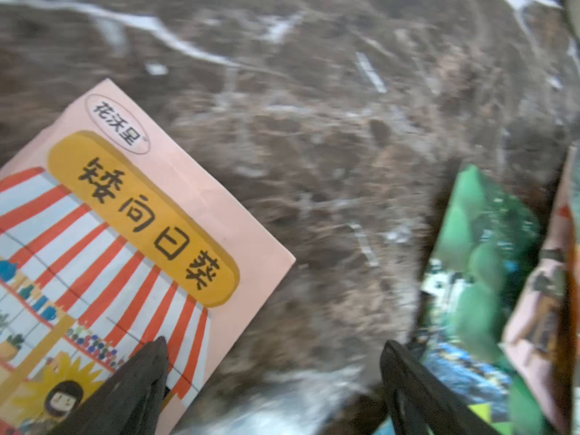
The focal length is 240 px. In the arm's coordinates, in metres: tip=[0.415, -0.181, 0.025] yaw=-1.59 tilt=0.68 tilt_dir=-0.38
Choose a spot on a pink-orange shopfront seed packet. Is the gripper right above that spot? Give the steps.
Pink-orange shopfront seed packet: at (102, 251)
Going straight down, the gripper lands at: (262, 344)
Offset right in the image ≈ -0.064 m
Offset up in the image ≈ 0.039 m
Image right, in the arm's axes = (cos(yaw), sin(yaw)) = (cos(-1.59), sin(-1.59)) = (-0.019, -1.000)
Image up, in the arm's axes = (-sin(yaw), cos(yaw)) = (1.000, -0.019)
Move = offset right × image right + offset up × image up = -0.064 × (-0.019, -1.000) + 0.039 × (1.000, -0.019) = (0.040, 0.063) m
Target = tip + move = (0.415, -0.181) + (0.040, 0.063) = (0.455, -0.118) m
Distance to move = √(0.040² + 0.063²) = 0.075 m
Lined up (within 0.02 m)? 0.075 ≥ 0.02, so no
